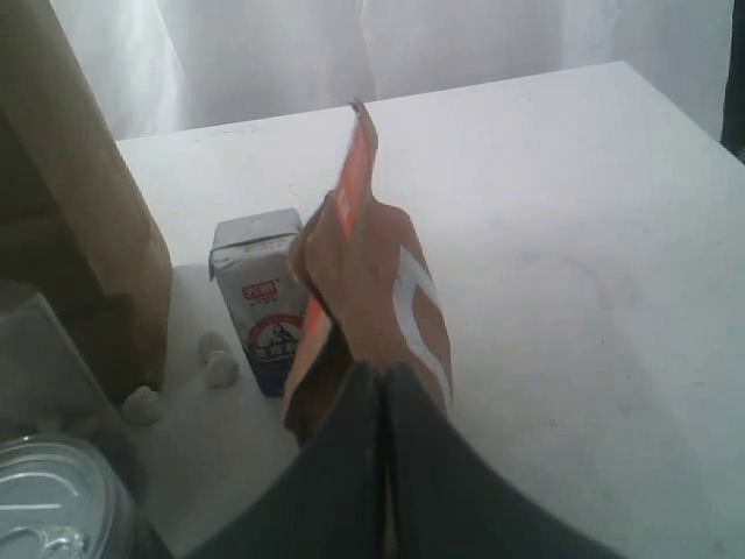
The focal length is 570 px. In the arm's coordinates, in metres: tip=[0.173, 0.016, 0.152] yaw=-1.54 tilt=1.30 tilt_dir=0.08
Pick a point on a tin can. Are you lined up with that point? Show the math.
Tin can: at (47, 512)
Going straight down, the gripper lands: below the picture
Offset right in the picture ≈ -0.105 m
Offset up in the picture ≈ 0.015 m
Picture right, in the arm's axes = (cos(yaw), sin(yaw)) = (cos(-1.54), sin(-1.54)) = (0.031, -1.000)
Picture up, in the arm's axes = (-sin(yaw), cos(yaw)) = (1.000, 0.031)
Move = offset right * picture right + offset up * picture up = -0.105 * (0.031, -1.000) + 0.015 * (1.000, 0.031) = (0.012, 0.105) m
Target = tip + move = (0.173, 0.016) + (0.012, 0.105) = (0.185, 0.121) m
Distance to move = sqrt(0.012^2 + 0.105^2) = 0.106 m
Lined up (within 0.02 m)? 0.106 >= 0.02, so no
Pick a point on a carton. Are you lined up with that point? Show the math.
Carton: at (261, 297)
Going straight down, the gripper lands: below the picture
Offset right in the picture ≈ -0.072 m
Offset up in the picture ≈ 0.153 m
Picture right, in the arm's axes = (cos(yaw), sin(yaw)) = (cos(-1.54), sin(-1.54)) = (0.031, -1.000)
Picture up, in the arm's axes = (-sin(yaw), cos(yaw)) = (1.000, 0.031)
Move = offset right * picture right + offset up * picture up = -0.072 * (0.031, -1.000) + 0.153 * (1.000, 0.031) = (0.151, 0.077) m
Target = tip + move = (0.173, 0.016) + (0.151, 0.077) = (0.324, 0.093) m
Distance to move = sqrt(0.151^2 + 0.077^2) = 0.169 m
Lined up (within 0.02 m)? 0.169 >= 0.02, so no
